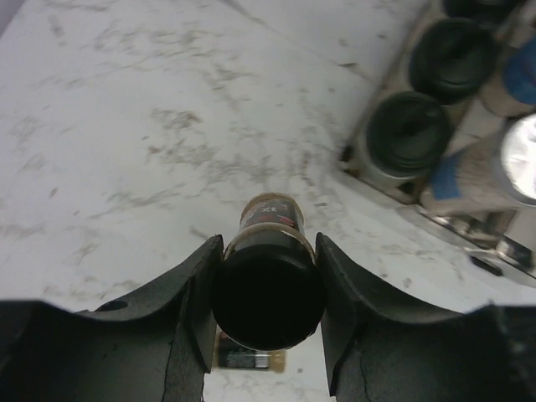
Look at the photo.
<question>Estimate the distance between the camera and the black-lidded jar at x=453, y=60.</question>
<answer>0.243 meters.</answer>
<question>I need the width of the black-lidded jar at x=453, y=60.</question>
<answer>0.058 meters.</answer>
